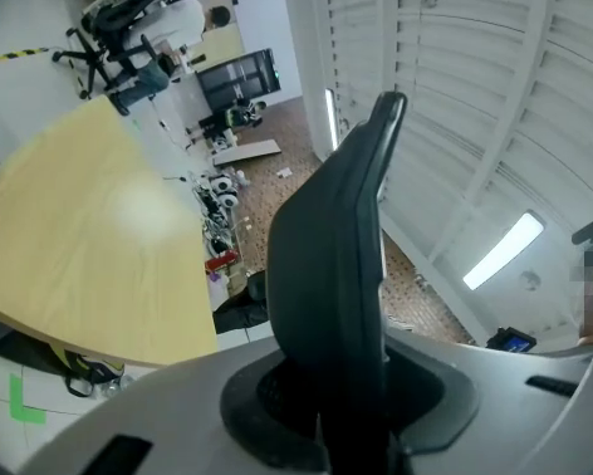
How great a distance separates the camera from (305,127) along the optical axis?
550.9cm

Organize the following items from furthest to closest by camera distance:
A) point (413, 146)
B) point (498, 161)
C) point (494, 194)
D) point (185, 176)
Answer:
point (185, 176), point (413, 146), point (494, 194), point (498, 161)

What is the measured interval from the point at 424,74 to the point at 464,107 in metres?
0.57

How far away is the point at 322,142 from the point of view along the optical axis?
4.19 meters

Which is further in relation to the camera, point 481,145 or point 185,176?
point 185,176

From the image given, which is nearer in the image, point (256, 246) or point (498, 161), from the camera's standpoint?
point (498, 161)

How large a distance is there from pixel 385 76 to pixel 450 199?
65.62 inches

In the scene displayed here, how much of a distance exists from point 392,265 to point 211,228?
272.8 cm

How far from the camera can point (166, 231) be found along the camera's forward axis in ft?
1.86

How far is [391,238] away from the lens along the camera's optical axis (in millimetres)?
2759

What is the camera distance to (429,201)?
2136 mm

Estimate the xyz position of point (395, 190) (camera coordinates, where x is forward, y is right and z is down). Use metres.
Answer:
(2.800, 1.609, -0.792)

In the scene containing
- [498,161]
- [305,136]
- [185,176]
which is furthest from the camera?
[305,136]

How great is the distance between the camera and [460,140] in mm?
1276

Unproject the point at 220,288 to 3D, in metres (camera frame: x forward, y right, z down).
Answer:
(2.300, -0.936, 0.614)

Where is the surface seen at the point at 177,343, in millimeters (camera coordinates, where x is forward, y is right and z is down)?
(397, -285, 243)

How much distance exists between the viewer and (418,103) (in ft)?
5.00

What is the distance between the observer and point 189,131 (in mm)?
3199

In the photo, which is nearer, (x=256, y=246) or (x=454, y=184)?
(x=454, y=184)

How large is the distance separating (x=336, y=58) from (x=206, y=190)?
10.161 ft

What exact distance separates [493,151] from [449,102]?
696mm

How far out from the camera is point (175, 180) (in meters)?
2.28

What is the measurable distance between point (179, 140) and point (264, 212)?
1979mm
